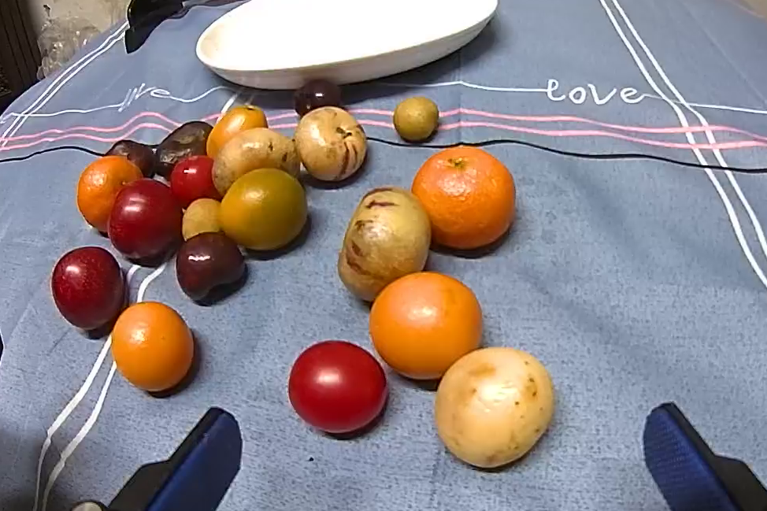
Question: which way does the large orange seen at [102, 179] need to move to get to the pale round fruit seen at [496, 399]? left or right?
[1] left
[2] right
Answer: [2]

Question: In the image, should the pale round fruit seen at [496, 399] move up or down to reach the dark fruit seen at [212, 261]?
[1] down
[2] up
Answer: [2]

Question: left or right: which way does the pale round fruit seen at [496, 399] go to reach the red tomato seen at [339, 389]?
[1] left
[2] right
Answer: [1]

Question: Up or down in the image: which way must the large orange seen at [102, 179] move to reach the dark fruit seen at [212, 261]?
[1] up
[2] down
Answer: [2]

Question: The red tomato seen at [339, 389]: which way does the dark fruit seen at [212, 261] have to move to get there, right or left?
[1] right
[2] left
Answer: [1]

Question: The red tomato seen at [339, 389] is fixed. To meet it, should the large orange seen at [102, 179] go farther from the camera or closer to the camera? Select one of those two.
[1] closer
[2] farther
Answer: [1]

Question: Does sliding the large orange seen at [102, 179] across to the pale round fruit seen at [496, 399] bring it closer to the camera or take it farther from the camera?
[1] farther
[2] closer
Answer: [2]

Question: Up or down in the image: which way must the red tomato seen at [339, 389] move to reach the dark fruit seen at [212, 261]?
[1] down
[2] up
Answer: [2]

